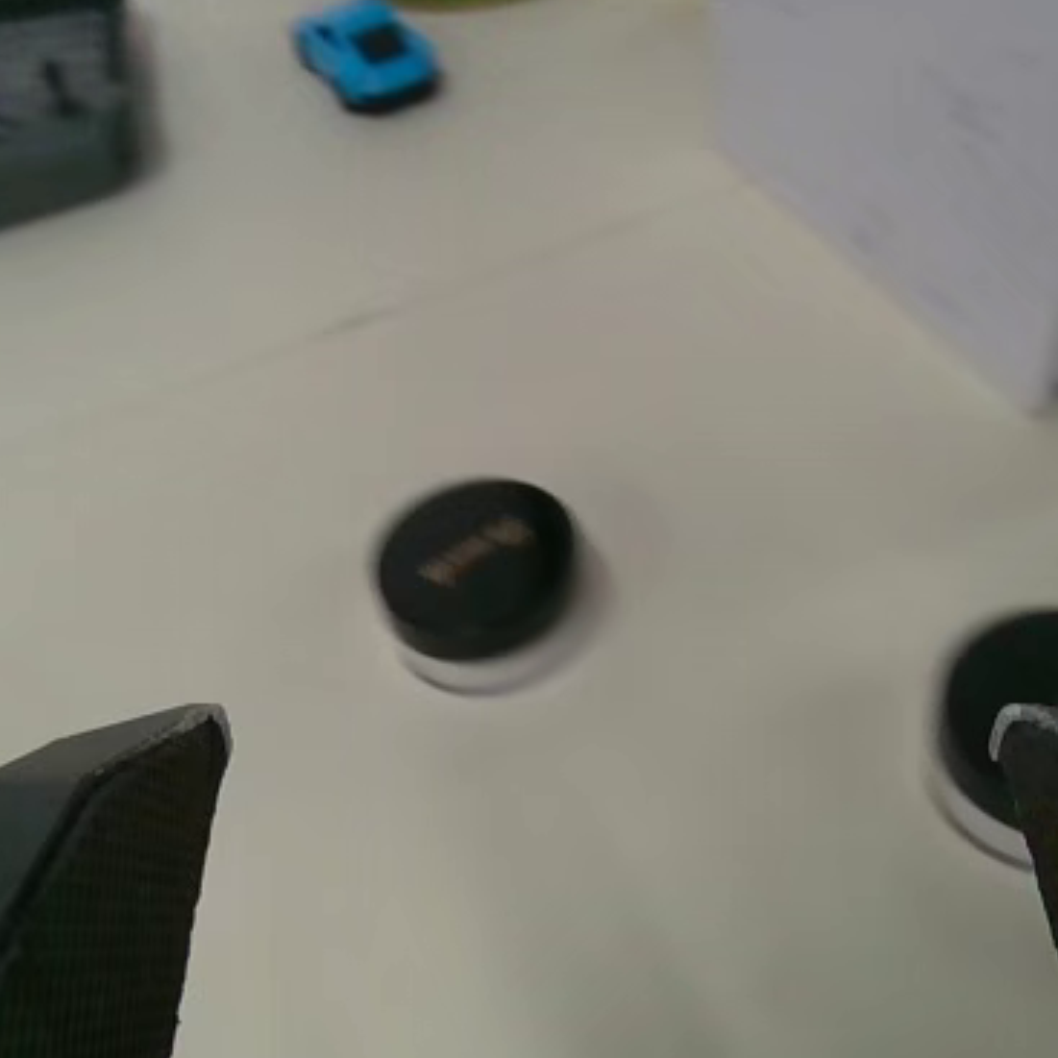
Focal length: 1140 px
Prompt: Do you know how wide the compacts is?
Response: 5.1 cm

Prompt: What's the depth of the compacts in this frame?
Response: 28.1 cm

